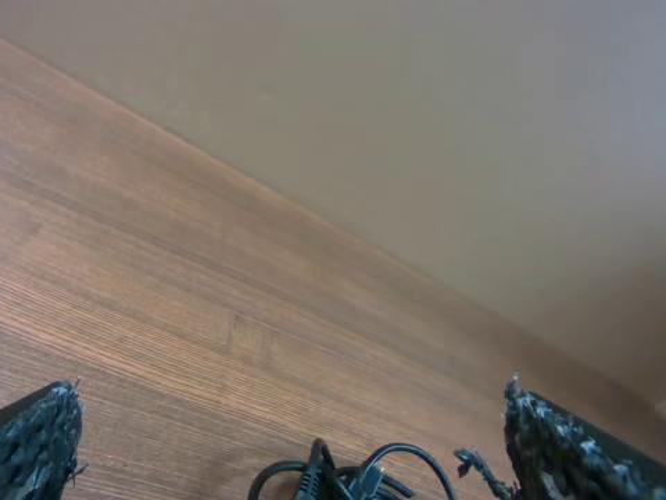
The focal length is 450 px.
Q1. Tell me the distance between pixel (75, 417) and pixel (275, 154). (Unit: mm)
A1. 535 mm

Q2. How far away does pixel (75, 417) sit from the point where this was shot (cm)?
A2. 9 cm

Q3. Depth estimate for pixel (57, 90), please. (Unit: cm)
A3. 47 cm

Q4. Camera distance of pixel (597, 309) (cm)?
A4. 82 cm

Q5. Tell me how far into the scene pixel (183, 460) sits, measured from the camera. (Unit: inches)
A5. 10 in

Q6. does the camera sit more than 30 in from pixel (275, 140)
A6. Nope

